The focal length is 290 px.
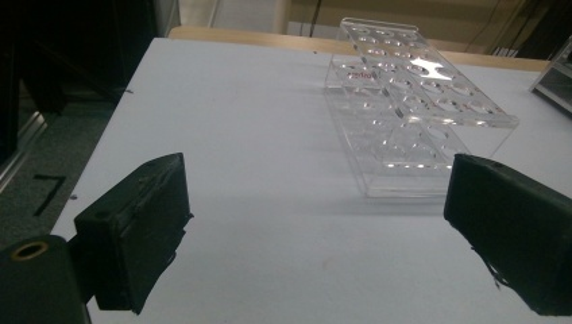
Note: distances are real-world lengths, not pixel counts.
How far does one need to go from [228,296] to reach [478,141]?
0.909 ft

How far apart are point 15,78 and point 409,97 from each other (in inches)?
49.98

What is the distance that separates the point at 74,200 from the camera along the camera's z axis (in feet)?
0.593

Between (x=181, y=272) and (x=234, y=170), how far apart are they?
8.2 cm

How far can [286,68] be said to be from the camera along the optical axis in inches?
13.63

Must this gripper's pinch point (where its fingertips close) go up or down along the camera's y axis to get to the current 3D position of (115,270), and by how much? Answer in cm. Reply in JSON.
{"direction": "down", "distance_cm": 2.1}

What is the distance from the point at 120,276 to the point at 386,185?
19.1cm

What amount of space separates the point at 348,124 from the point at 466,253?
0.139 metres

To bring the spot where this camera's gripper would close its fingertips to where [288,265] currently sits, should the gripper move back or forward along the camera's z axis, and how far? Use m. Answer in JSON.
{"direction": "forward", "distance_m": 0.057}

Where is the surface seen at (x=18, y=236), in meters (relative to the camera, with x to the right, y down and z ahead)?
(-0.750, 0.211, 0.817)

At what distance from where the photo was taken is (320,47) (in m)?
0.456

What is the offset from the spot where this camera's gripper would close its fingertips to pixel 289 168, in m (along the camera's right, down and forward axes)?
(-0.007, 0.003, 0.116)

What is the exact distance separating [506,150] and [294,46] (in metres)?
0.306

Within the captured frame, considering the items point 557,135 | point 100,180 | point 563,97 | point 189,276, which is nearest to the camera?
point 189,276

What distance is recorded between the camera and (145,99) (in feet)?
0.869

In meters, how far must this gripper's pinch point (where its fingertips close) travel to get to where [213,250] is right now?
0.091

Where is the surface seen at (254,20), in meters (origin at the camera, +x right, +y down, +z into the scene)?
(-0.252, -1.141, 2.363)

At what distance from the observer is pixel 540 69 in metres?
0.519

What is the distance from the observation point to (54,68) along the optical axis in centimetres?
114.0

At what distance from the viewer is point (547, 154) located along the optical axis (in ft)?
0.956

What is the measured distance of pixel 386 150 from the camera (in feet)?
0.622

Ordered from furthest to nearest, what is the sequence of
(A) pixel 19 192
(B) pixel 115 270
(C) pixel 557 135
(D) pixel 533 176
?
1. (A) pixel 19 192
2. (C) pixel 557 135
3. (D) pixel 533 176
4. (B) pixel 115 270

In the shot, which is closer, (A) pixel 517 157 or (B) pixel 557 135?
(A) pixel 517 157

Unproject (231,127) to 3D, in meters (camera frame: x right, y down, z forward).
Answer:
(-0.047, -0.030, 0.253)

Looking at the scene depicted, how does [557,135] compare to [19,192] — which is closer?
[557,135]

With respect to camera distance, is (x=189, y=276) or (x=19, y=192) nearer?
(x=189, y=276)

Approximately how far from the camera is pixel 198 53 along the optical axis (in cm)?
34.4
